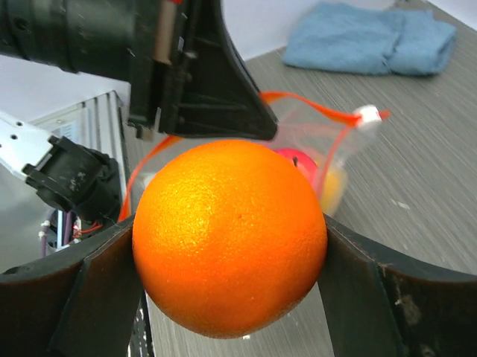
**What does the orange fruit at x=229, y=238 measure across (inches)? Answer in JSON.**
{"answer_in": 2.8}

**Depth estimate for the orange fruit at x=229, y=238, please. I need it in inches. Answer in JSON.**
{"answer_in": 3.6}

